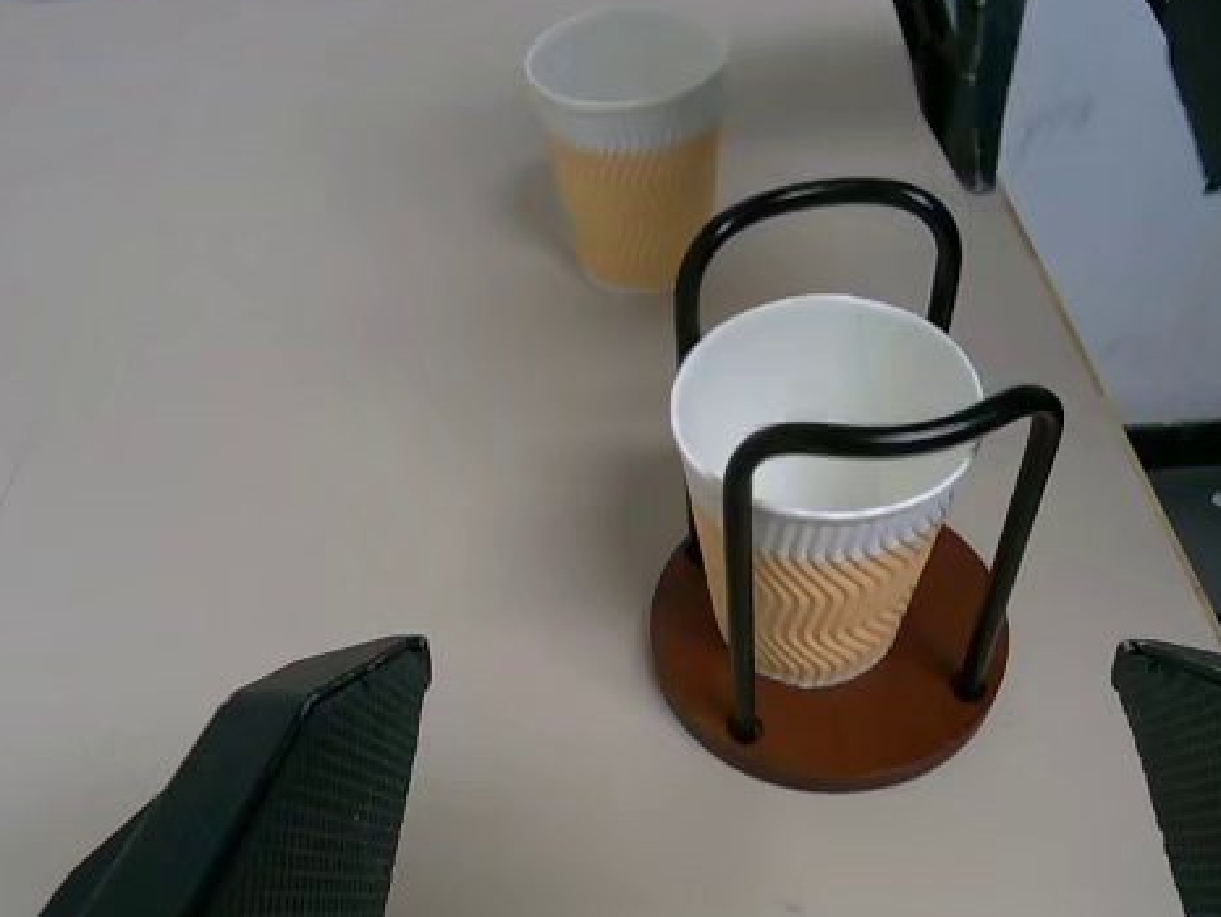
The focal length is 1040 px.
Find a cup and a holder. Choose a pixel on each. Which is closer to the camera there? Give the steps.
Cup: pixel (656, 163), depth ≈ 36.7 cm
Holder: pixel (873, 732), depth ≈ 28.0 cm
Comparison: 28.0 < 36.7
Closer: holder
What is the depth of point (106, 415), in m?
0.392
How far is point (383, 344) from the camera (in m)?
0.403
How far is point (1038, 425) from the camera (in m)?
0.210
